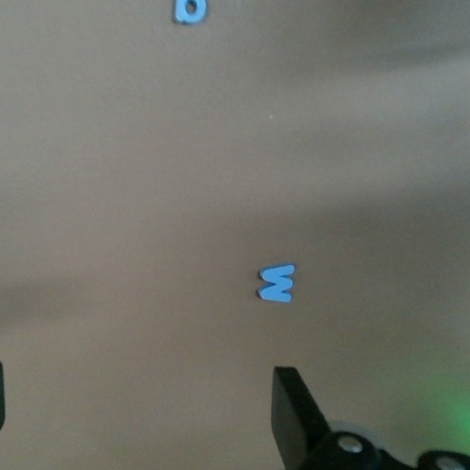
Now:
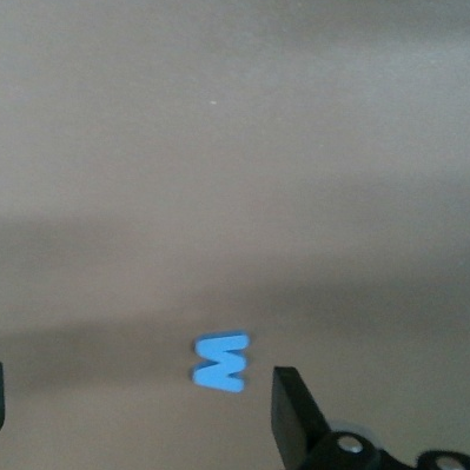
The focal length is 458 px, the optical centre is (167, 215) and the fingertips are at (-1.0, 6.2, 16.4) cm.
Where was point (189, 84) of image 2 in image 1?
[251, 106]
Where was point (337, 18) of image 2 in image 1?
[346, 58]
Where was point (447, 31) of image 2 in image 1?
[411, 62]
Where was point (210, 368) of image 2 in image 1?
[269, 288]
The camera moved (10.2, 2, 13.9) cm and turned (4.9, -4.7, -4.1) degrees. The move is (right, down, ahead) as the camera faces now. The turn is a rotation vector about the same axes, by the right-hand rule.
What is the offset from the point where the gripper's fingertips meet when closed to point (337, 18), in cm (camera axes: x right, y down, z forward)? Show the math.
In image 1: (346, 58)
Lens distortion: small
With the camera's turn undone = (346, 58) rotated by (-4.9, 4.7, 4.1) degrees = (395, 110)
Disparity in y = 110 − 18 = 92 px
Pixels from centre = 110 − 215 = -105 px
Depth = (focal length × move down − pixels from centre × move ahead) / disparity = (458 × 2 − (-105) × 13.9) / 92 = (916 − (-1459.5)) / 92 = 2375.5 / 92 = 25.8 cm
Right of the camera ≈ 9.7 cm
Down from the camera ≈ -11.3 cm
Offset = (right, down, depth) − fingertips = (9.7, -11.3, 25.8) − (-1.0, 6.2, 16.4) = (10.7, -17.5, 9.4) cm
Would closing now pinch that exact spot? no
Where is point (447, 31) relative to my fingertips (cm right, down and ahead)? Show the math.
In image 1: (411, 62)
Lens distortion: small
With the camera's turn undone = (411, 62) rotated by (-4.9, 4.7, 4.1) degrees = (464, 117)
Disparity in y = 117 − 31 = 86 px
Pixels from centre = 117 − 215 = -98 px
Depth = (focal length × move down − pixels from centre × move ahead) / disparity = (458 × 2 − (-98) × 13.9) / 86 = (916 − (-1362.2)) / 86 = 2278.2 / 86 = 26.5 cm
Right of the camera ≈ 16.4 cm
Down from the camera ≈ -10.8 cm
Offset = (right, down, depth) − fingertips = (16.4, -10.8, 26.5) − (-1.0, 6.2, 16.4) = (17.4, -17.0, 10.1) cm
Would closing now pinch that exact spot? no
